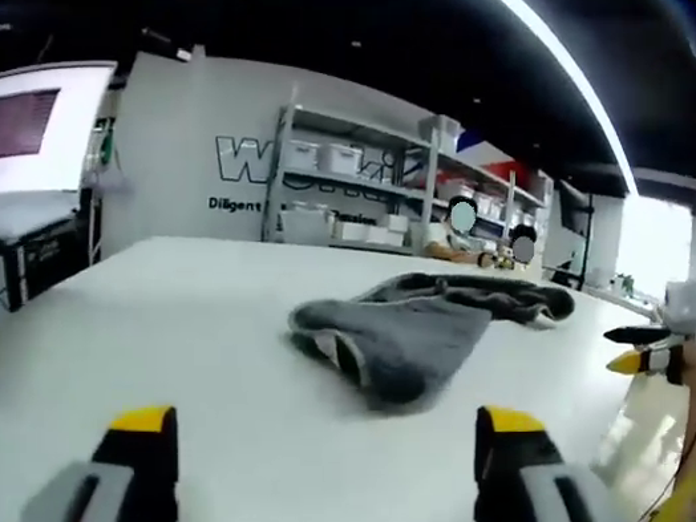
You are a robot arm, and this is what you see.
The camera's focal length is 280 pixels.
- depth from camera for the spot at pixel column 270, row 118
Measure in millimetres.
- 2553 mm
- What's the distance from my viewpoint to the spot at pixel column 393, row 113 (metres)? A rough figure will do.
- 3.15 m
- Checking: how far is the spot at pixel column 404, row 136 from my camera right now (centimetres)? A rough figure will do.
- 253 cm
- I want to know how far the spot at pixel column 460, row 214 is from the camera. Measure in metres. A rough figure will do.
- 1.93 m
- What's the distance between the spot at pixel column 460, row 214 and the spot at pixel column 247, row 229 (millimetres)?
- 1994 mm
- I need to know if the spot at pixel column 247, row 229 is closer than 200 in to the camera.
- yes
